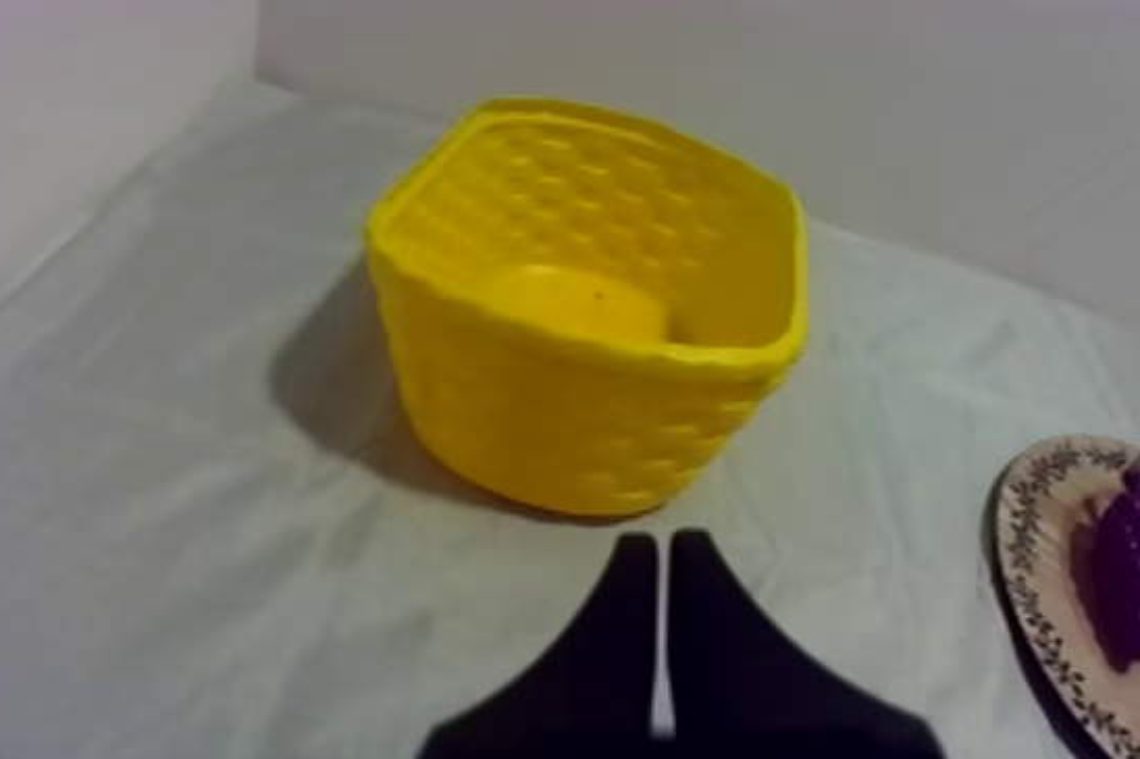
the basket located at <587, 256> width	17.4cm.
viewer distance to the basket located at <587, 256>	51.7cm.
